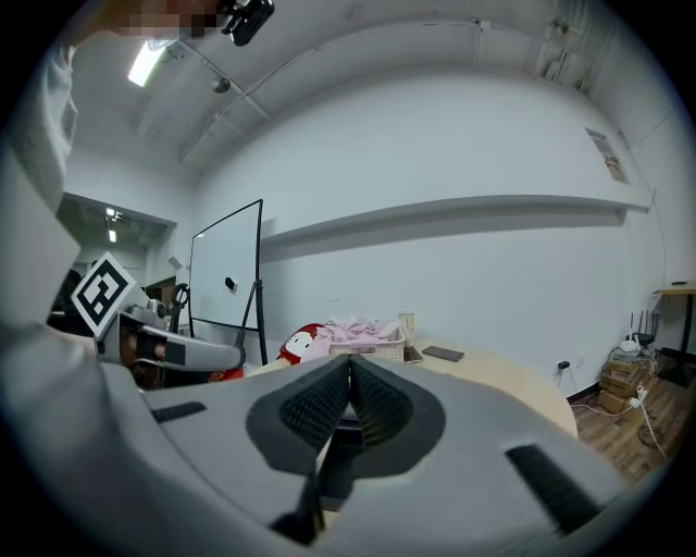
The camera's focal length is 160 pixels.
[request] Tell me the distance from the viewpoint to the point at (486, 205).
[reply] 0.742 m
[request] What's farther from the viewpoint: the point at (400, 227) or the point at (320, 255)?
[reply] the point at (320, 255)
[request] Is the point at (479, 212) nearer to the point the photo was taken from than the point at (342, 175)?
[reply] yes
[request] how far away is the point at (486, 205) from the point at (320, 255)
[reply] 1.106 m
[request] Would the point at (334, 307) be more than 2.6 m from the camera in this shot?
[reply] no
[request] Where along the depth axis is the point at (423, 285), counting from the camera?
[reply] 0.895 m
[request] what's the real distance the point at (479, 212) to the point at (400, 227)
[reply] 0.493 m
